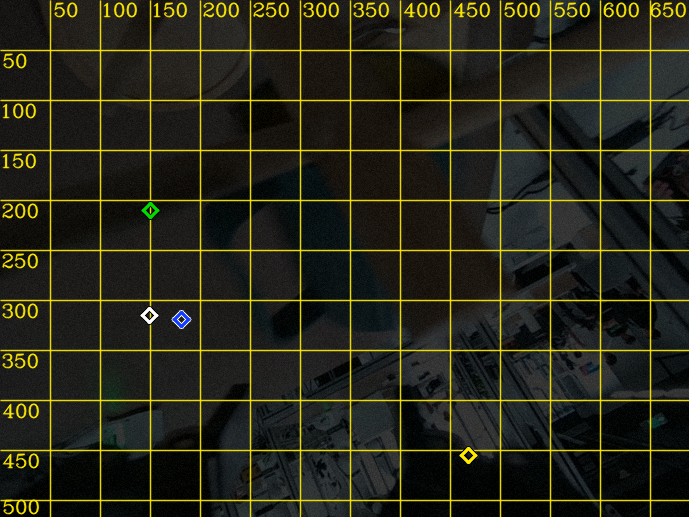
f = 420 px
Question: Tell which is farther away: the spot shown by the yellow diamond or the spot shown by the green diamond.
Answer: The spot shown by the yellow diamond

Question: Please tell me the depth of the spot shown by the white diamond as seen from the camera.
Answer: 63.6 centimetres

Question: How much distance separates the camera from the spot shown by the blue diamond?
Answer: 69.9 centimetres

